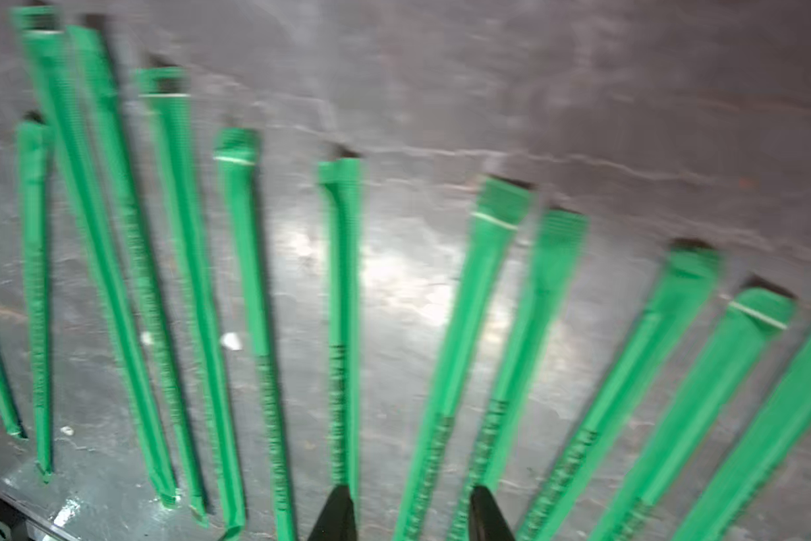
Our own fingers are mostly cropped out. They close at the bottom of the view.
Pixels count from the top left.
side-to-side offset of the flat bright-green wrapped straws at pixel <341, 322> from fingertips
Round it.
3 cm to the left
What is the projected distance from the fingertips to the flat bright-green wrapped straws at pixel <341, 322> along the approach direction? Round it.
8 cm
